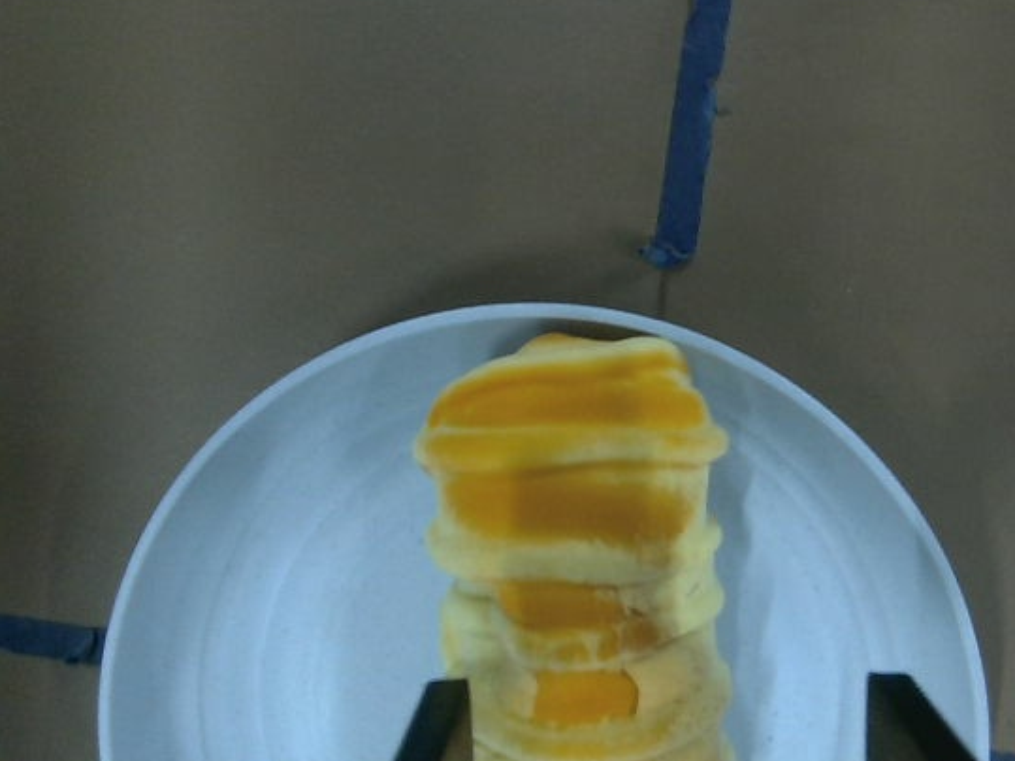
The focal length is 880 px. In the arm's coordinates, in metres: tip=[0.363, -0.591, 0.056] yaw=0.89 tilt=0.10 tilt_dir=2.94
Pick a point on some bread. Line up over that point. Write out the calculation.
Bread: at (569, 509)
Where the gripper would land: (663, 681)
Error right in the picture ~ -0.018 m
Error up in the picture ~ 0.035 m
Picture right, in the arm's axes = (cos(yaw), sin(yaw)) = (cos(0.89), sin(0.89)) = (0.629, 0.777)
Picture up, in the arm's axes = (-sin(yaw), cos(yaw)) = (-0.777, 0.629)
Move = error right * picture right + error up * picture up = -0.018 * (0.629, 0.777) + 0.035 * (-0.777, 0.629) = (-0.039, 0.008) m
New position = tip + move = (0.363, -0.591) + (-0.039, 0.008) = (0.324, -0.583) m
Distance to move = sqrt((-0.039)**2 + 0.008**2) = 0.040 m
Already lined up (within 0.02 m)? 0.040 >= 0.02, so no
